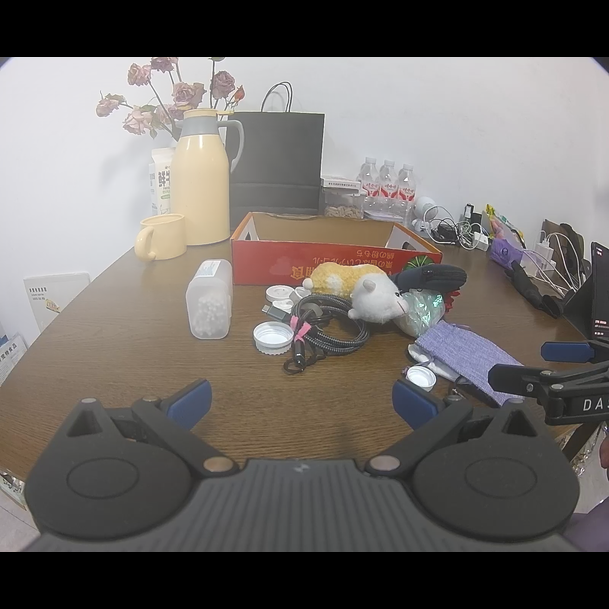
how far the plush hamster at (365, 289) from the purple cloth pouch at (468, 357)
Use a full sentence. The distance from the plush hamster at (365, 289) to the purple cloth pouch at (468, 357) is 0.14 metres.
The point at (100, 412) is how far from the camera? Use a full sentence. From the viewpoint of this photo, the point at (100, 412) is 0.07 metres away.
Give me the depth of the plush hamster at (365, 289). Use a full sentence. Relative to the camera, the plush hamster at (365, 289) sits at a depth of 0.29 metres.
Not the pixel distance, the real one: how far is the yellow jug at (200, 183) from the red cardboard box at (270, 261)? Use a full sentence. The segment joining the yellow jug at (200, 183) and the red cardboard box at (270, 261) has a length of 0.29 metres.
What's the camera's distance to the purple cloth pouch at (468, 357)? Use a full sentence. The image puts the purple cloth pouch at (468, 357) at a depth of 0.27 metres.
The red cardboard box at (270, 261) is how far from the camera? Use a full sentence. Relative to the camera, the red cardboard box at (270, 261) sits at a depth of 0.40 metres.
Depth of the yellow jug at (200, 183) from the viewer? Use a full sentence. The yellow jug at (200, 183) has a depth from the camera of 0.53 metres.
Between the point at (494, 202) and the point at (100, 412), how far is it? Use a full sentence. The straight-line distance between the point at (100, 412) and the point at (494, 202) is 1.22 metres.
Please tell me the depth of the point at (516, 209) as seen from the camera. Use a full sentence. By my estimate, the point at (516, 209) is 0.88 metres from the camera.
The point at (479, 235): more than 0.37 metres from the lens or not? yes
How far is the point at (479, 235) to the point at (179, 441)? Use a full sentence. A string stretched from the point at (479, 235) to the point at (179, 441) would measure 1.03 metres.
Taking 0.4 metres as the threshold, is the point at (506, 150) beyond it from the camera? yes
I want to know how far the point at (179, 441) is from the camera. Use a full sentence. By my estimate, the point at (179, 441) is 0.07 metres from the camera.
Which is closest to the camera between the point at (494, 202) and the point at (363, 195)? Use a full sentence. Of the point at (363, 195) and the point at (494, 202), the one nearer the lens is the point at (363, 195).
